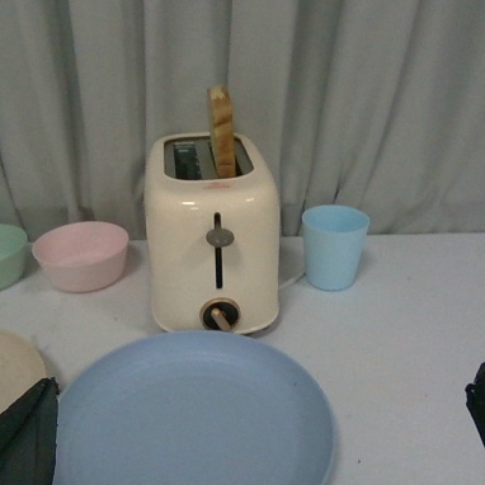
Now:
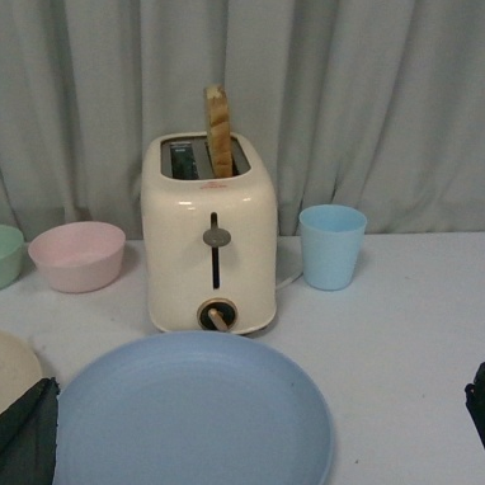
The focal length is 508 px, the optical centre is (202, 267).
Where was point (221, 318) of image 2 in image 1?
[224, 317]
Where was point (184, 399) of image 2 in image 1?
[187, 398]
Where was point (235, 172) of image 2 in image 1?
[238, 172]
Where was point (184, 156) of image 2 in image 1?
[188, 157]
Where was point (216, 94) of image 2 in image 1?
[219, 95]
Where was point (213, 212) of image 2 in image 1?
[217, 212]
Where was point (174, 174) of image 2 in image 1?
[178, 174]
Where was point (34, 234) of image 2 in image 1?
[38, 233]
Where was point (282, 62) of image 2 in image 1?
[285, 63]
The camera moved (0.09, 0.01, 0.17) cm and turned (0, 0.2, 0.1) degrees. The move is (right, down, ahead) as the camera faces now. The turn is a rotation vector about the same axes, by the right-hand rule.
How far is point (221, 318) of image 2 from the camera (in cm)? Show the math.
Same point in image 1: (224, 317)
Lens distortion: small
Without the rotation = (224, 317) rotated by (0, -0.2, -0.1) degrees = (222, 317)
Parallax in x = 222 - 221 = 1 px, too small to triangulate
Depth by eye ~ 49.4 cm
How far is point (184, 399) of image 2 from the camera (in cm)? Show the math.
Same point in image 1: (187, 398)
Lens distortion: small
Without the rotation = (187, 398) rotated by (0, -0.2, -0.1) degrees = (185, 398)
Parallax in x = 185 - 184 = 1 px, too small to triangulate
Depth by eye ~ 44.7 cm
